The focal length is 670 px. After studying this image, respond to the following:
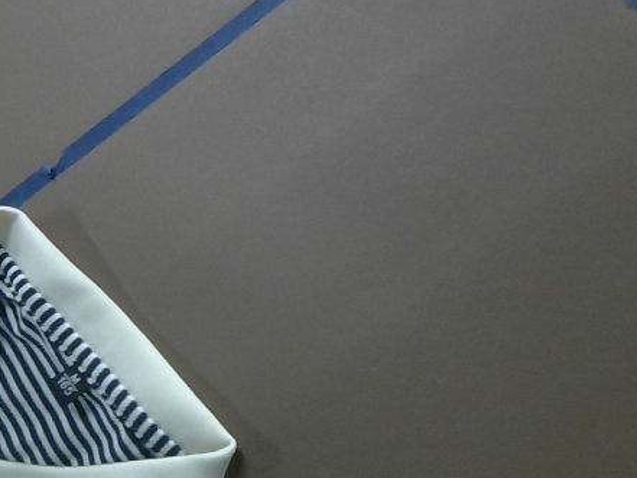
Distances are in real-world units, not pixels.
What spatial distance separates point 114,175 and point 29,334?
0.09 metres

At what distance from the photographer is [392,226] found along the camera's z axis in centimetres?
30.0

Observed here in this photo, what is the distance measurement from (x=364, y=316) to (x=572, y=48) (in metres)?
0.15

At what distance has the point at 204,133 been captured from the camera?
323mm

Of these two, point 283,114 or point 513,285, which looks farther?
point 283,114

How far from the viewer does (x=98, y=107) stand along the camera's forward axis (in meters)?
0.34

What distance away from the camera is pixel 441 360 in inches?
11.20

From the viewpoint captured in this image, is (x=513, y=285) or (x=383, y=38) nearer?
(x=513, y=285)

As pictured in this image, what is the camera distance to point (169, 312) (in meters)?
0.31

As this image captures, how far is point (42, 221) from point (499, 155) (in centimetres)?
22.1

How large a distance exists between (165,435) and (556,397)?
0.541 ft

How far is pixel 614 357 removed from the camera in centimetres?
27.5

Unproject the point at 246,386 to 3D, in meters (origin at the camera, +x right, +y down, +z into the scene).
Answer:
(-0.032, 0.065, 0.294)

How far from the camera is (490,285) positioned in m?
0.29

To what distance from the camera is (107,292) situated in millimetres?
314

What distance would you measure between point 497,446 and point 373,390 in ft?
0.18

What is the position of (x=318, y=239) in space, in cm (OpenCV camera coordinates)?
(0.0, 0.0, 30.4)

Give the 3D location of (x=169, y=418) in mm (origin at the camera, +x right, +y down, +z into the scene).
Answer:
(-65, 78, 289)

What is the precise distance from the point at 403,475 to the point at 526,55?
0.632ft

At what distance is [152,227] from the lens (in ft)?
1.04
